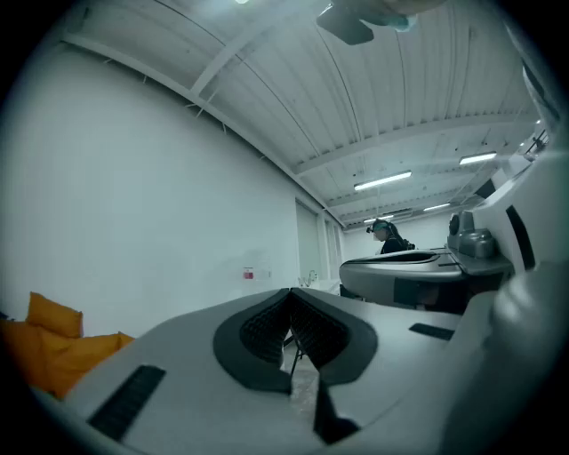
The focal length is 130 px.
the spot at x=387, y=198 distance to camera (m): 3.5
the spot at x=189, y=208 camera depth (m): 1.0
depth difference (the spot at x=231, y=162 farther than the spot at x=200, y=160) (m): 0.3
the spot at x=338, y=196 depth from viewpoint (m): 3.5
depth reading for the spot at x=281, y=204 (m): 2.1
